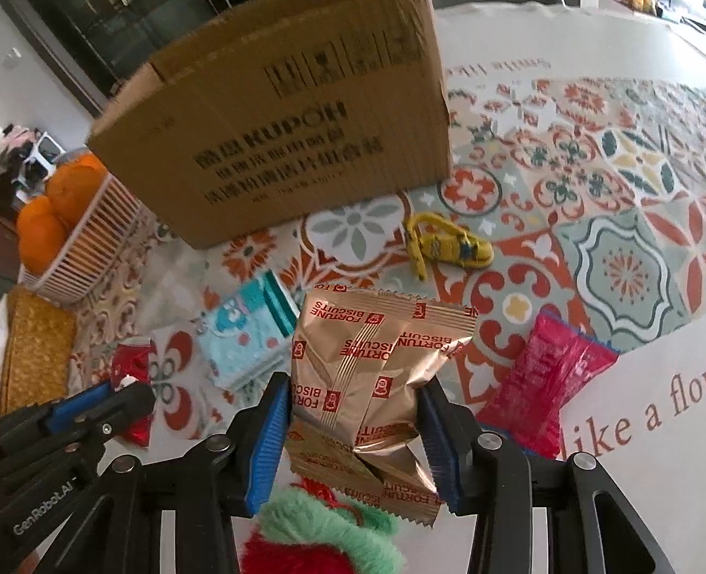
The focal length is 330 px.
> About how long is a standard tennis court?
A standard tennis court is about 23.8 metres (78 feet) long.
> Find the distance between the surface at (x=417, y=173) and the surface at (x=281, y=297). [inches]
5.1
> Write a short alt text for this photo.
Robot gripper holding a shiny wrapped snack over a patterned tablecloth
> How much is the distance from the pink snack packet at (x=551, y=380) to the point at (x=446, y=245)? [inches]
4.0
> distance from camera to the pink snack packet at (x=551, y=380)? [inches]
5.5
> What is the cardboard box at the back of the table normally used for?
It is normally used for packing, storing or shipping goods.
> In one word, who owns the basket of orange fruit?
Unknown
